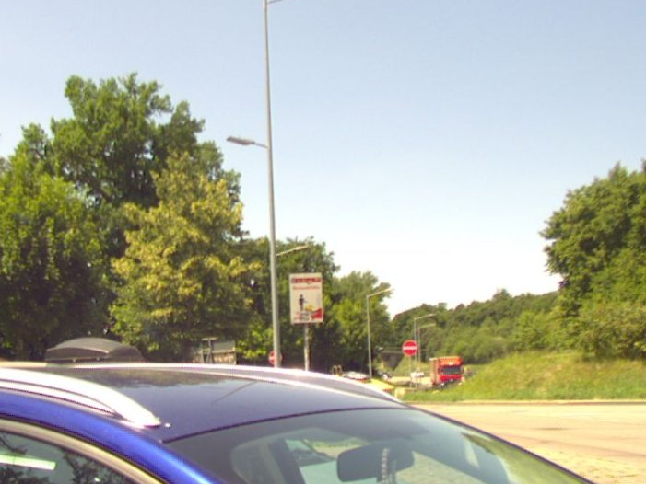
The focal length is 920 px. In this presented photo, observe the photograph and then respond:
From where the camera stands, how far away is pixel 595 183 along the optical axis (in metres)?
54.5

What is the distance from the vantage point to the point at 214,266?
23383 mm

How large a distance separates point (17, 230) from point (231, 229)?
42.2 ft

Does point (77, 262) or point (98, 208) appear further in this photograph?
point (98, 208)

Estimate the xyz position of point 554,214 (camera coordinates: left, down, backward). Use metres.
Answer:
(-11.94, -1.19, -53.44)

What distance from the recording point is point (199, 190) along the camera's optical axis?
25311 mm

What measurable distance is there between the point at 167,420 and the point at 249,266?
71.5 ft

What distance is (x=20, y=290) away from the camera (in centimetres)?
3314

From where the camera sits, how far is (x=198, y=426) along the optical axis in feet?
8.27

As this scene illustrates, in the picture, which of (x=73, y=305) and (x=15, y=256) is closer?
(x=15, y=256)

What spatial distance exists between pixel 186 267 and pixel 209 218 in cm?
162

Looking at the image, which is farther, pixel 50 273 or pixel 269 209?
pixel 50 273

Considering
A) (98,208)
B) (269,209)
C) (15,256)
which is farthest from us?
(98,208)

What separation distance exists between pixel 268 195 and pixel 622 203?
27450 millimetres

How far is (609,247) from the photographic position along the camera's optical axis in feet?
165

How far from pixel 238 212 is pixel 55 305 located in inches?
469

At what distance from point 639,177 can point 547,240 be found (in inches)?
224

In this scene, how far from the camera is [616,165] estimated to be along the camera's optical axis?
53.1 metres

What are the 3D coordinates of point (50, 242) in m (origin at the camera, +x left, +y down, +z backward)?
(10.25, -0.08, -33.74)

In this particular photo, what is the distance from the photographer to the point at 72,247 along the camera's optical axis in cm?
3410

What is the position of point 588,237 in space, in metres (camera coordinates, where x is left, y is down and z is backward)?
(-12.94, 0.02, -50.52)

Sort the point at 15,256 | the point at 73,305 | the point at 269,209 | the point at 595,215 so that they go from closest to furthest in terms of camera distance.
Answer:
the point at 269,209, the point at 15,256, the point at 73,305, the point at 595,215

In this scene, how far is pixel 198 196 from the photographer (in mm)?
25117
